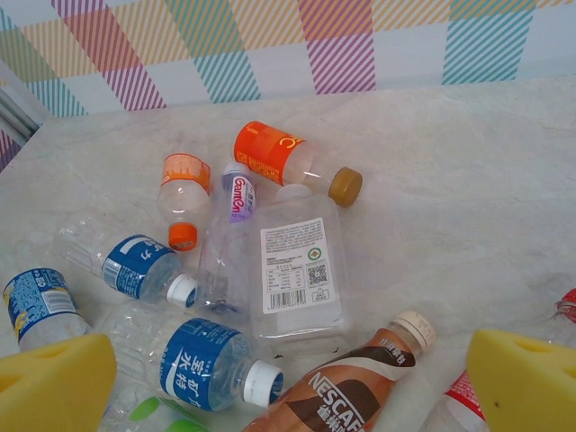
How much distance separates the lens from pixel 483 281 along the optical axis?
0.308 m

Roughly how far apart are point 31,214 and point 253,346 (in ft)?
1.452

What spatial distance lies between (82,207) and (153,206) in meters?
0.122

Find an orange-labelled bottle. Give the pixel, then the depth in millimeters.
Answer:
(279, 155), 385 millimeters

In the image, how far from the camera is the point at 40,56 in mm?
575

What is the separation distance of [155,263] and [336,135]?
0.273 metres

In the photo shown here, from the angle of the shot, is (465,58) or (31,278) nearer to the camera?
(31,278)

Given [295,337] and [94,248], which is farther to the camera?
[94,248]

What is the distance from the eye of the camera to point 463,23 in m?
0.414

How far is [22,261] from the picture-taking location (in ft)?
1.546

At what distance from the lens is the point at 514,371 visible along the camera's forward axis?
0.244 feet

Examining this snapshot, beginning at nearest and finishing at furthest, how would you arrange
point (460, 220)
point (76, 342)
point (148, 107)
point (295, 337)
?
point (76, 342) < point (295, 337) < point (460, 220) < point (148, 107)

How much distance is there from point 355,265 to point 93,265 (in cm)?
26.6

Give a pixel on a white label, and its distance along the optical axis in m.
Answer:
(297, 265), 0.305 m

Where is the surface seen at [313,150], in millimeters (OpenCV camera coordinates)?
(33, -72, 386)

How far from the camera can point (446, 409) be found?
0.224 meters

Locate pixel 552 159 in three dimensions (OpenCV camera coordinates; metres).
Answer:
(0.277, -0.059, 0.362)

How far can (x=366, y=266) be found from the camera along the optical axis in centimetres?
34.3

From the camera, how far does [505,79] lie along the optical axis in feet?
1.496
